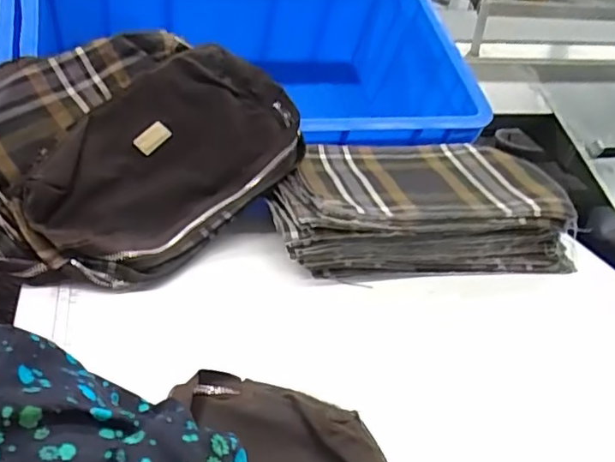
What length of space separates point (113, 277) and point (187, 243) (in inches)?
2.91

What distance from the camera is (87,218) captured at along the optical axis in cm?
48.6

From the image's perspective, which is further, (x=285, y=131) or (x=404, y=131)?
(x=404, y=131)

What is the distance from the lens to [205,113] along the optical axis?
1.786 ft

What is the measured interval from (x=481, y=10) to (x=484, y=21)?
2.1cm

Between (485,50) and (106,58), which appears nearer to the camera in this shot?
(106,58)

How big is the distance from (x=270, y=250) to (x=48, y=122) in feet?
0.767

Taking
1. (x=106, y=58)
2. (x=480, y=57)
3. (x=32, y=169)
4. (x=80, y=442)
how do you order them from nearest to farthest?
(x=80, y=442) < (x=32, y=169) < (x=106, y=58) < (x=480, y=57)

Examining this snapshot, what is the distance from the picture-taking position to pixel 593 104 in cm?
111.6

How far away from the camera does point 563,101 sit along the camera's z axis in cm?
108.9

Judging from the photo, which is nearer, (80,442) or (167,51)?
(80,442)

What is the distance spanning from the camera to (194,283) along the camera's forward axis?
0.476m

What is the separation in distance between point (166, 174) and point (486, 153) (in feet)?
1.112

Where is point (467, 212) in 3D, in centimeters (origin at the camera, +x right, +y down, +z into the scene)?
(14.4, -1.6, 53.1)

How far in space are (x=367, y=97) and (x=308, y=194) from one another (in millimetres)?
482

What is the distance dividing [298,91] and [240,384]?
0.667m

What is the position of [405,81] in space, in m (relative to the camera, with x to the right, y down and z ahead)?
(0.144, -0.223, 0.876)

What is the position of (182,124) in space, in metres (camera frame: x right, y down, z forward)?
(-0.119, -0.101, 0.533)

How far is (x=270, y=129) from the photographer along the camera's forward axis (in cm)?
56.2

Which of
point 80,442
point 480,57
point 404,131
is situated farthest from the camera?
point 480,57

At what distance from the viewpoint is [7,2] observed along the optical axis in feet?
2.065

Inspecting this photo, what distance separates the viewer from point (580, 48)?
1192 mm

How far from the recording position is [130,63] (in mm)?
536
